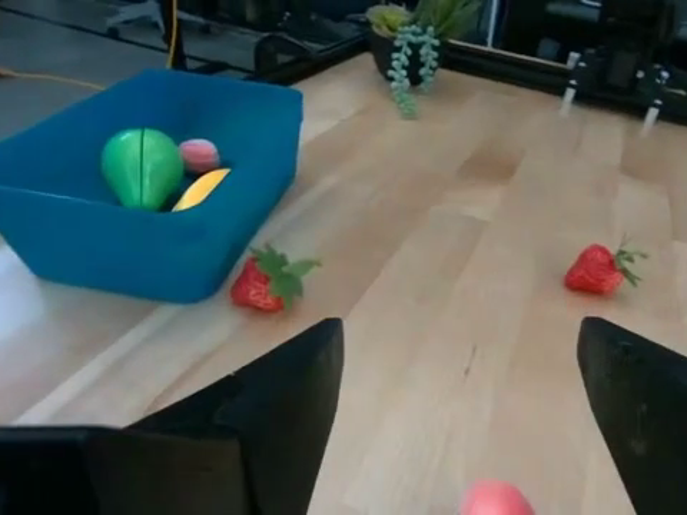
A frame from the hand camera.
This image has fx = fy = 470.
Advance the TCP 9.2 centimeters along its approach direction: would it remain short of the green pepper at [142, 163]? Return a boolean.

true

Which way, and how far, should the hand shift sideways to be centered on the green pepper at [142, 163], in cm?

Around 18.4 centimeters left.

